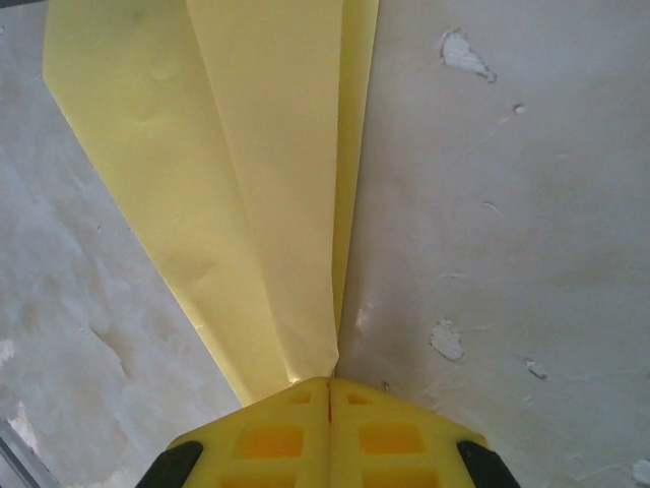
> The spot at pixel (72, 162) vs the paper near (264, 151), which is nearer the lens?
paper near (264, 151)
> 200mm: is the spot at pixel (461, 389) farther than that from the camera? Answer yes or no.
No.
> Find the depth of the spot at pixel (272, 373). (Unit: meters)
0.103
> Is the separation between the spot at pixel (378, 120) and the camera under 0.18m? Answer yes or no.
Yes.
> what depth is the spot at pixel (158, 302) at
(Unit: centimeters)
12.5
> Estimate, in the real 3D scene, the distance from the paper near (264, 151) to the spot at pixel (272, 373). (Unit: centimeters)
5.6
